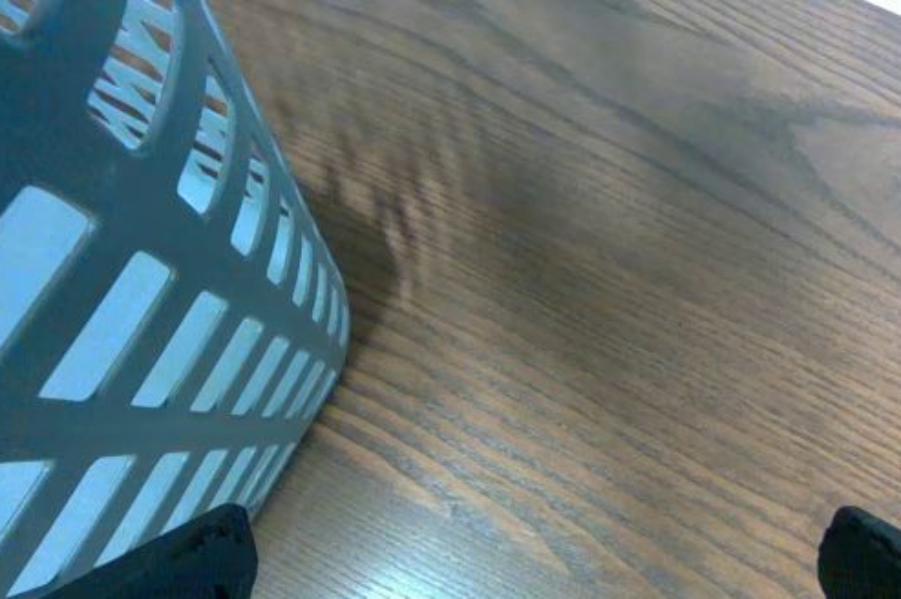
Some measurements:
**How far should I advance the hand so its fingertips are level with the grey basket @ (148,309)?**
19 millimetres

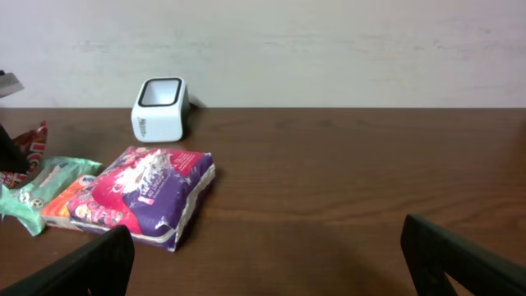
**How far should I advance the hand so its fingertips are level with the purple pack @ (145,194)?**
160 millimetres

